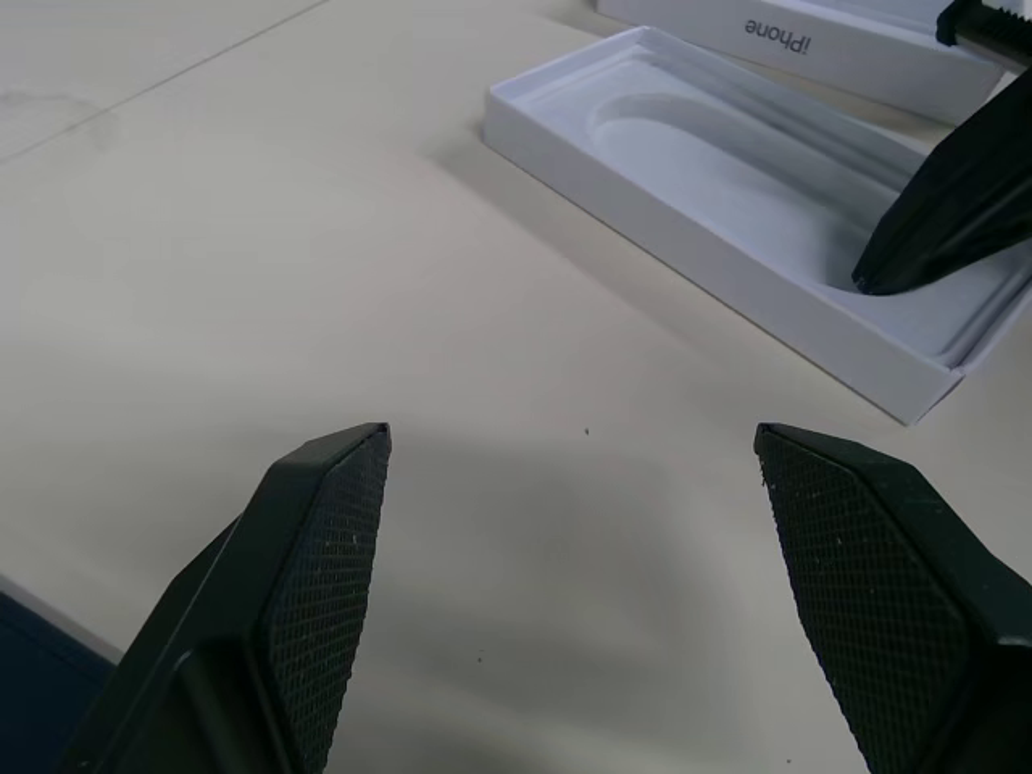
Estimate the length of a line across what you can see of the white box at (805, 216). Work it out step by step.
Actual size ≈ 16.5 cm
Endpoints: (566, 57), (993, 342)
Size in pixels = √((993 - 566)² + (342 - 57)²) = 513 px
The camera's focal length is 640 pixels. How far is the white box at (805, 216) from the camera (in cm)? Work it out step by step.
Distance = focal length · actual size / size in pixels = 640 · 16.5 / 513 = 20.6 cm
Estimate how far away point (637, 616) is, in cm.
11.8
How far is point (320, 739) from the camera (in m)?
0.070
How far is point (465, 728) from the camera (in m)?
0.107
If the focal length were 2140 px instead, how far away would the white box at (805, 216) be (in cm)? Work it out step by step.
Distance = focal length · actual size / size in pixels = 2140 · 16.5 / 513 = 68.8 cm
